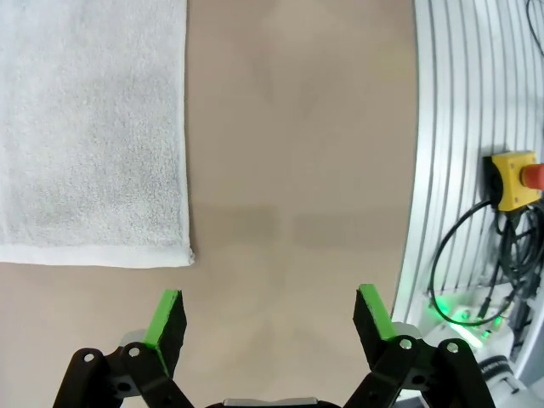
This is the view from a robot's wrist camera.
What is the distance between the camera and pixel (170, 93)? In cm, please. No need to be exact. Write numbers in words. Twenty centimetres.
Give me the range from the camera to pixel (22, 106). In cm, please. No need to be exact. Write numbers in words. Nineteen centimetres.
Give the 3D distance separating pixel (22, 106) and pixel (170, 93). In cm, please. No need to be exact. Write numbers in words. Fourteen centimetres.
What's farther from the viewpoint: pixel (501, 218) or pixel (222, 260)? Pixel (501, 218).
What's the distance between pixel (150, 305) and pixel (222, 260)? In cm, please. No need to be exact. Write numbers in words. Eight centimetres.
